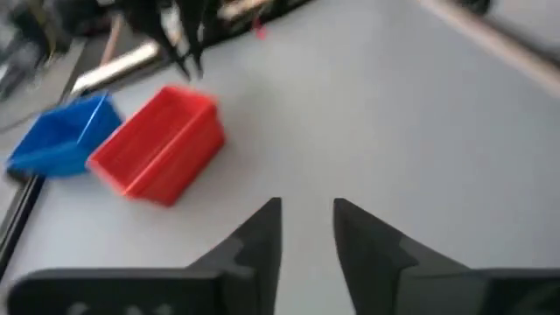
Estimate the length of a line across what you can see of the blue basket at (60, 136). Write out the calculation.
Actual size ≈ 16.9 cm
Edges: (38, 174), (101, 92)
Apparent size = √((101 − 38)² + (174 − 92)²) = 103 px
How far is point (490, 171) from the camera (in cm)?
26.0
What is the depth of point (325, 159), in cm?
32.6
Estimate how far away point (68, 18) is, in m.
0.26
